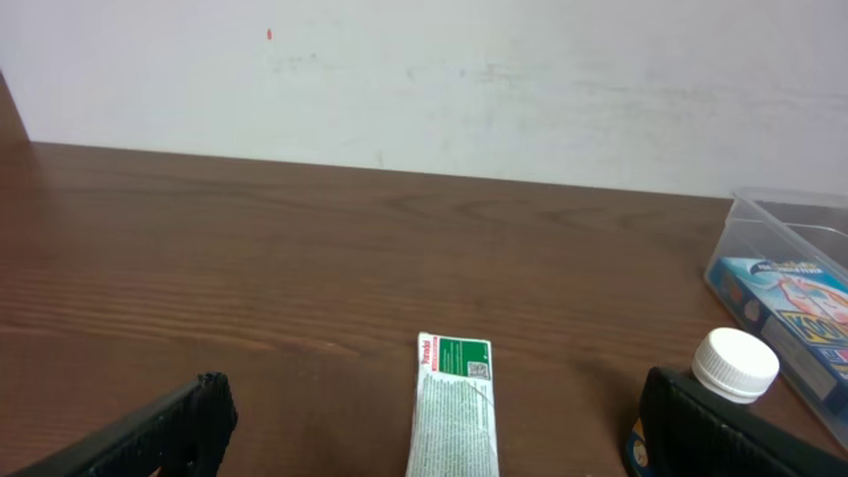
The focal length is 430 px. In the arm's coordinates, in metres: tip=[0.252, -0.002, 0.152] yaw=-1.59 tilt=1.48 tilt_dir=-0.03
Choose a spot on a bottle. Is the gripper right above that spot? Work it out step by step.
Bottle: pixel (734, 365)
Spot straight below the gripper: below the image
Offset right in the image ~ 0.146 m
Offset up in the image ~ 0.074 m
Image right, in the arm's axes = (cos(yaw), sin(yaw)) = (cos(-1.59), sin(-1.59)) = (-0.019, -1.000)
Image up, in the arm's axes = (-sin(yaw), cos(yaw)) = (1.000, -0.019)
Move = offset right * image right + offset up * image up = 0.146 * (-0.019, -1.000) + 0.074 * (1.000, -0.019) = (0.071, -0.147) m
New position = tip + move = (0.252, -0.002) + (0.071, -0.147) = (0.323, -0.149) m
Distance to move = sqrt(0.071**2 + (-0.147)**2) = 0.163 m
Lined up (within 0.02 m)? 0.163 >= 0.02, so no
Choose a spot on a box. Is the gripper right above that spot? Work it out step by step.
Box: pixel (452, 406)
Spot straight below the gripper: below the image
Offset right in the image ~ 0.028 m
Offset up in the image ~ 0.104 m
Image right, in the arm's axes = (cos(yaw), sin(yaw)) = (cos(-1.59), sin(-1.59)) = (-0.019, -1.000)
Image up, in the arm's axes = (-sin(yaw), cos(yaw)) = (1.000, -0.019)
Move = offset right * image right + offset up * image up = 0.028 * (-0.019, -1.000) + 0.104 * (1.000, -0.019) = (0.103, -0.030) m
New position = tip + move = (0.252, -0.002) + (0.103, -0.030) = (0.355, -0.032) m
Distance to move = sqrt(0.103**2 + (-0.030)**2) = 0.107 m
Lined up (within 0.02 m)? 0.107 >= 0.02, so no
